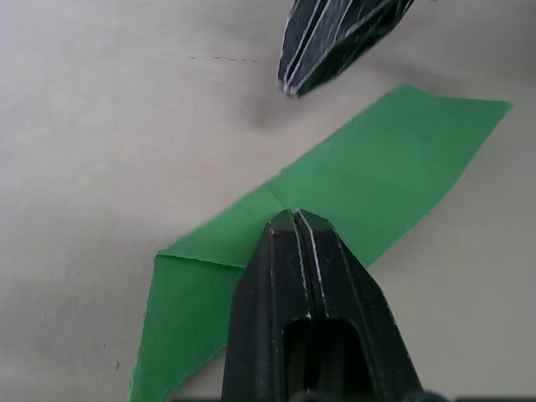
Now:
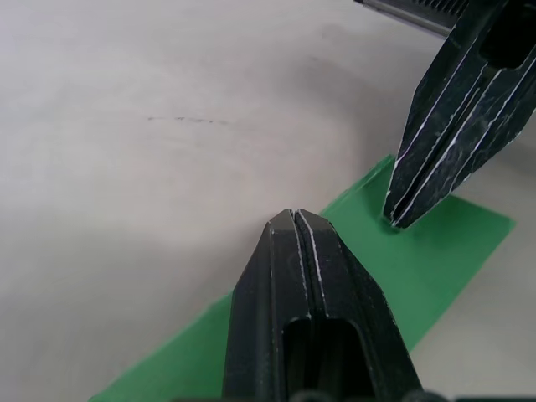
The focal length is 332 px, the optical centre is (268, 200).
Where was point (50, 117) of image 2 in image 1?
[112, 63]
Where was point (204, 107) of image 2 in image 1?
[237, 53]
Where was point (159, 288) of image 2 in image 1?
[208, 182]
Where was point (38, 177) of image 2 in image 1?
[107, 107]
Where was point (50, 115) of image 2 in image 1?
[112, 61]
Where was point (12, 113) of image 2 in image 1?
[82, 60]
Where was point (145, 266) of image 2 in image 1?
[196, 168]
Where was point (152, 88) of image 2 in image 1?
[192, 39]
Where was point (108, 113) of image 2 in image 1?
[158, 59]
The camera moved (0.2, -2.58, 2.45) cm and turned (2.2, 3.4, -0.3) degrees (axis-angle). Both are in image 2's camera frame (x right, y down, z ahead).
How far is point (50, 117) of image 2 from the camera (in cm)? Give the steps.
Same point in image 1: (112, 63)
Lens distortion: small
Corrected for the turn = (112, 63) rotated by (-2.2, -3.4, 0.3) degrees = (91, 73)
Disparity in y = 73 − 117 = -44 px
Pixels from centre = 73 − 200 = -127 px
Depth = (focal length × move down − pixels from centre × move ahead) / disparity = (332 × (-2.58) − (-127) × 2.45) / (-44) = (-856.56 − (-311.15)) / (-44) = -545.41 / (-44) = 12.4 cm
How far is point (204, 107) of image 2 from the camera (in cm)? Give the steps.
Same point in image 1: (237, 53)
Lens distortion: small
Corrected for the turn = (237, 53) rotated by (-2.2, -3.4, 0.3) degrees = (218, 67)
Disparity in y = 67 − 107 = -40 px
Pixels from centre = 67 − 200 = -133 px
Depth = (focal length × move down − pixels from centre × move ahead) / disparity = (332 × (-2.58) − (-133) × 2.45) / (-40) = (-856.56 − (-325.85)) / (-40) = -530.71 / (-40) = 13.3 cm
